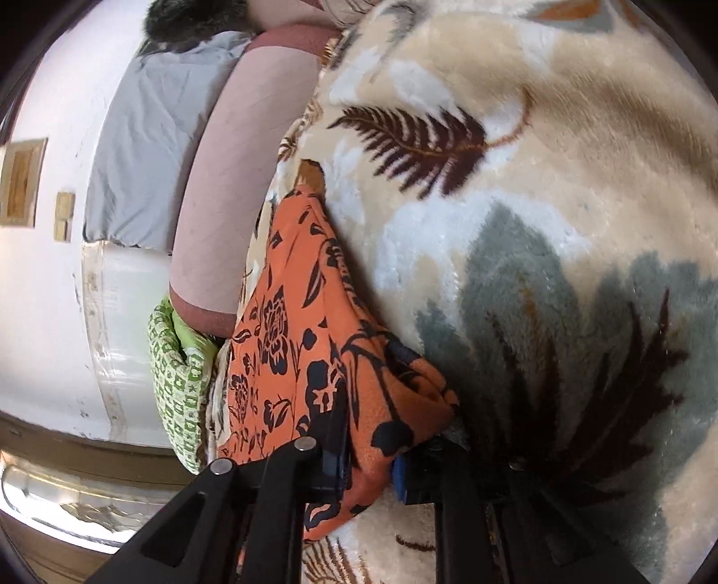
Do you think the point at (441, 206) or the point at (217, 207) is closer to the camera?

point at (441, 206)

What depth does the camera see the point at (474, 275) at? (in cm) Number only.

8.9

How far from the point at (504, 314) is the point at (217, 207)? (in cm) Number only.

58.7

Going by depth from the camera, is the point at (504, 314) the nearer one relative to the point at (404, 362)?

yep

